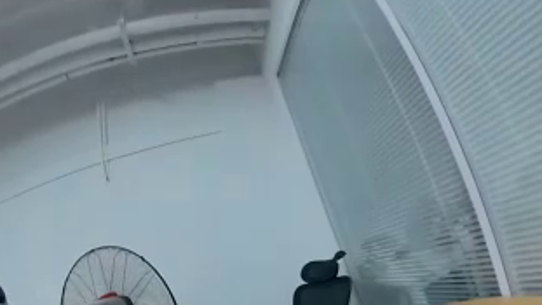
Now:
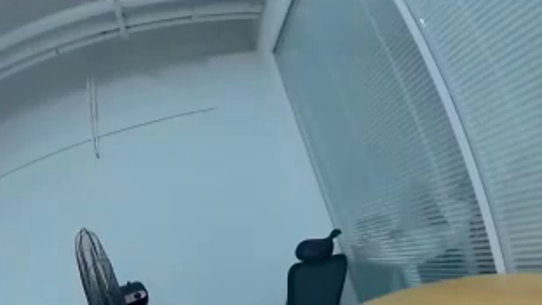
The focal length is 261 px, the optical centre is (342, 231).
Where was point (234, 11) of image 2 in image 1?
[238, 36]
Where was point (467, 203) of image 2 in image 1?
[469, 223]
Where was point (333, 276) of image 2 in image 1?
[338, 298]
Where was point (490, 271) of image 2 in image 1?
[495, 293]
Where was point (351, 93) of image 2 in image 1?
[351, 114]
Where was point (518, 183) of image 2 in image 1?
[521, 202]
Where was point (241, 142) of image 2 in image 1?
[247, 164]
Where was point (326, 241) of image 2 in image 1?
[331, 262]
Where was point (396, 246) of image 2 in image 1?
[402, 267]
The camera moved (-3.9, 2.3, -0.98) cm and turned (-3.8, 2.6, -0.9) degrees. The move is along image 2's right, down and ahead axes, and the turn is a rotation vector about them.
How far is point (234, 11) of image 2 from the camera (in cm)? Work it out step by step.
In image 1: (238, 36)
Lens distortion: too large to triangulate
Depth ~ 145.4 cm
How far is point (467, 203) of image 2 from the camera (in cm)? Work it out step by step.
In image 1: (469, 223)
Lens distortion: too large to triangulate
Depth ~ 82.4 cm
